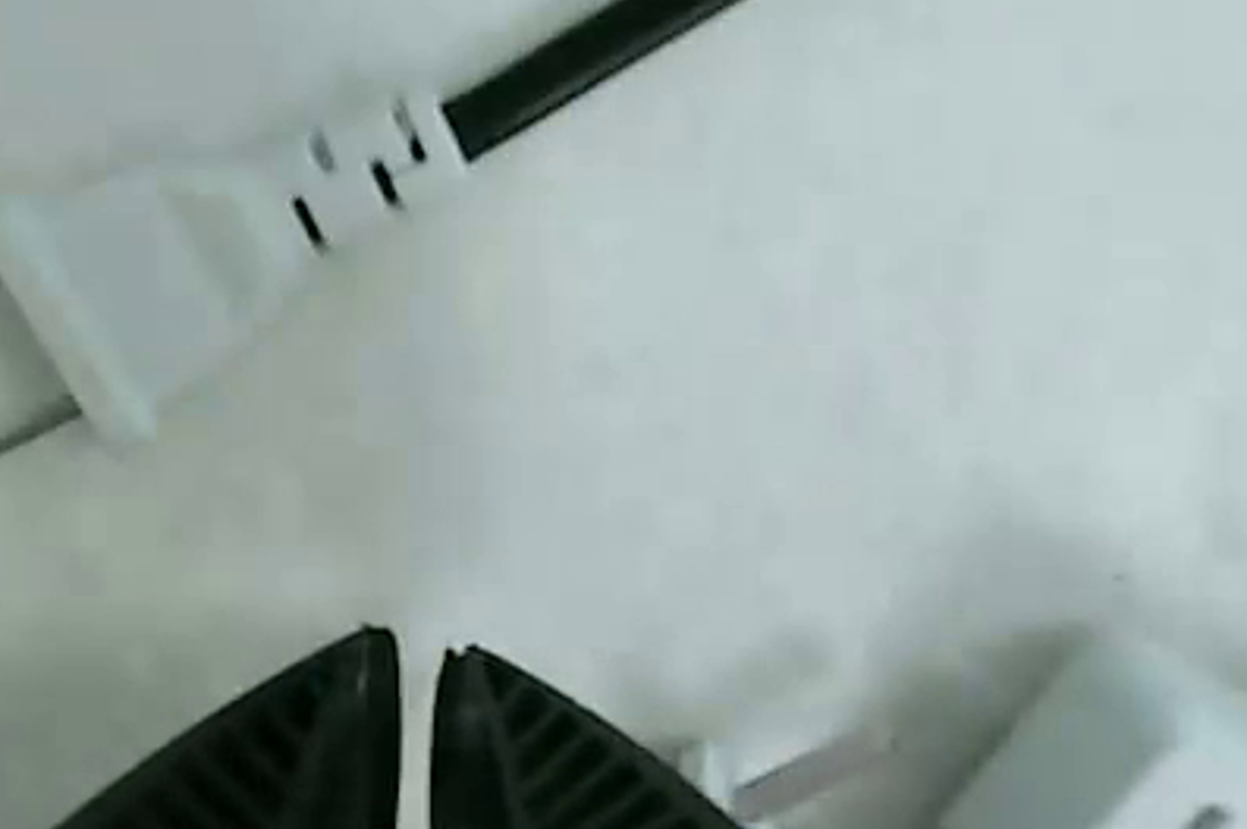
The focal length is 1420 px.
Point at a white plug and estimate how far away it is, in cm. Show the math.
Position in the image: (149, 274)
Endpoints: (39, 338), (429, 98)
Apparent size = √((429 − 39)² + (338 − 98)²) = 458 px
Actual size ≈ 4.4 cm
Distance = focal length × actual size ÷ apparent size = 1420 × 4.4 ÷ 458 = 13.6 cm
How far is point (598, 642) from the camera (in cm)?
14.2
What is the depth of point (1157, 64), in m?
0.121
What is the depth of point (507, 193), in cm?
12.9
